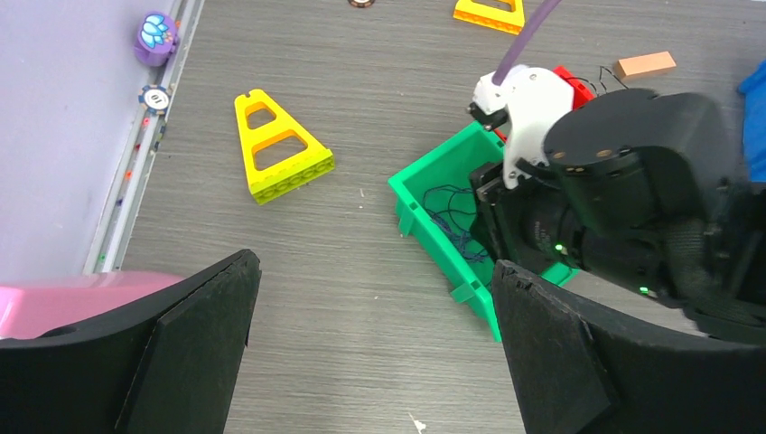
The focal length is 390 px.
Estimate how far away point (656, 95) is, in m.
0.17
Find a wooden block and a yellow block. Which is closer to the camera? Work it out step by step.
Wooden block: pixel (649, 65), depth ≈ 51.2 cm
Yellow block: pixel (280, 178), depth ≈ 41.5 cm
Comparison: 41.5 < 51.2
Answer: yellow block
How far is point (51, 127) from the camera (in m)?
0.39
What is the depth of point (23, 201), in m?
0.37
